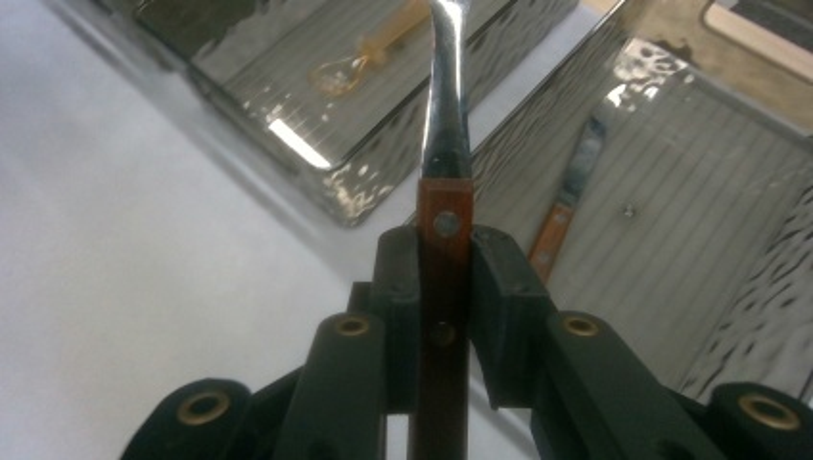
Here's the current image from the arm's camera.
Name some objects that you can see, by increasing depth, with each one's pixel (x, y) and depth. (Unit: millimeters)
metal basket tray: [691, 232]; 252 mm
yellow handled utensil: [338, 77]; 296 mm

